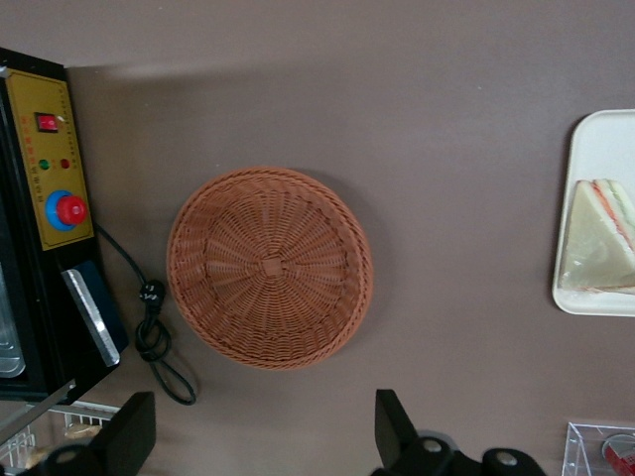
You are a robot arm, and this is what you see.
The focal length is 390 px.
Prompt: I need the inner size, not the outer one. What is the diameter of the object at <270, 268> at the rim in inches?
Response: 11 in

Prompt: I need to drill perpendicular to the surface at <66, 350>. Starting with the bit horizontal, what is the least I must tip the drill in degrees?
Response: 4°

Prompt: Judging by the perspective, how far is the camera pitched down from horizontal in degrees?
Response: 75°

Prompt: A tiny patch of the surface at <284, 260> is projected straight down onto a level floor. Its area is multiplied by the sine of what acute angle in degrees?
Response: 87°

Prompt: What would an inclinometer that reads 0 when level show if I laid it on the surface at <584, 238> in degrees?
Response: 0°

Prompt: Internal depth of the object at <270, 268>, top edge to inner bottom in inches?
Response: 2 in

